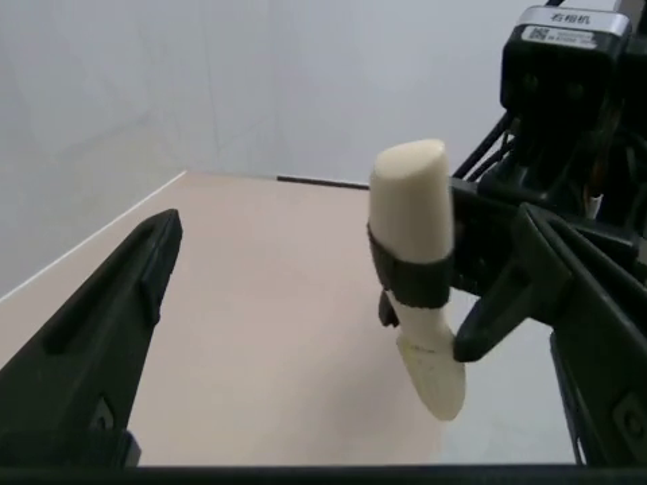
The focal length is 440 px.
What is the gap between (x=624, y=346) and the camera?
0.263 ft

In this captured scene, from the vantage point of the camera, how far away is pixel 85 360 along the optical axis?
74 mm

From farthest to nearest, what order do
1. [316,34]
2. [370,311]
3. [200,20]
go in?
[316,34] → [200,20] → [370,311]

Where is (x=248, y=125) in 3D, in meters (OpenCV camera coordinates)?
(-0.220, -0.338, 1.273)

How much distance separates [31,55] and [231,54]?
60.5cm

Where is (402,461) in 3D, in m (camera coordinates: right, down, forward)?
(0.070, 0.197, 0.391)

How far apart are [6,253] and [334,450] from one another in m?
0.500

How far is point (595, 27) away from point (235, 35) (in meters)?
1.080

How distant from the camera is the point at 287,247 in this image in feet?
2.344

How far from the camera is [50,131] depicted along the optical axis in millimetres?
621

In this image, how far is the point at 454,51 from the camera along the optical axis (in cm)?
137.1

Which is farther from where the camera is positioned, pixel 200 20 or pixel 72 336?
pixel 200 20

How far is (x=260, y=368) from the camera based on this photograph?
1.593ft

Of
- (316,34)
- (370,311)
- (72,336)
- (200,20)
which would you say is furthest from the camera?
(316,34)

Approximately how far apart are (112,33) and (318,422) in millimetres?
691

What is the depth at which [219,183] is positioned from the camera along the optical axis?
0.930 m

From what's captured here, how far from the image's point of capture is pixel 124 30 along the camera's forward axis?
0.745m

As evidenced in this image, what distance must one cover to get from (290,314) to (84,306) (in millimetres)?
490

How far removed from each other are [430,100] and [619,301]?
1.454 m

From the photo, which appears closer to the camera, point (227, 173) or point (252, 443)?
point (252, 443)

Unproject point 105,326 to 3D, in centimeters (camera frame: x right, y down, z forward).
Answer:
(-4.1, 1.6, 8.1)

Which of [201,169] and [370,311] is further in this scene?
[201,169]

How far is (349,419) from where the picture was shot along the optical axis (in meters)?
0.429
